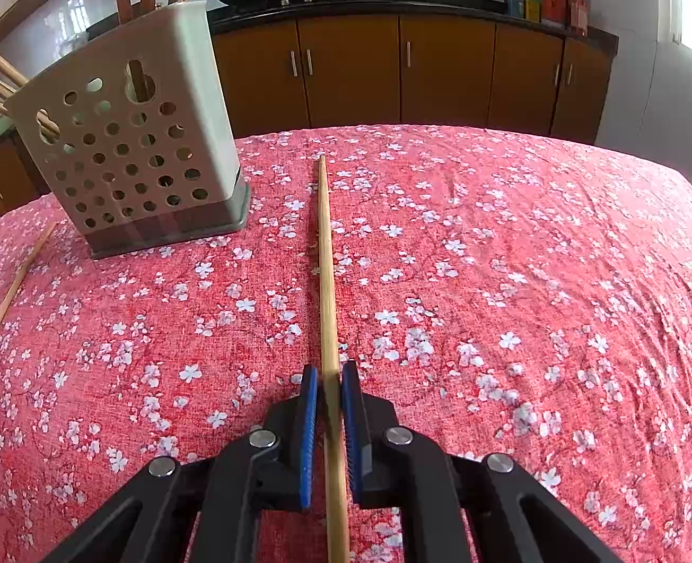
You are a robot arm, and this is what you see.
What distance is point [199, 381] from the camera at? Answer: 13.2 centimeters
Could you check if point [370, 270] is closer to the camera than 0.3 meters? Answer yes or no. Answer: Yes
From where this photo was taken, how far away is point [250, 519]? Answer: 4.9 centimeters
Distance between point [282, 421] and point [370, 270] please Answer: 10.3 centimeters
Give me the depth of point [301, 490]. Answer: 6.2 centimeters
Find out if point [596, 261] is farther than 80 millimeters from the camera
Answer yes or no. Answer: Yes
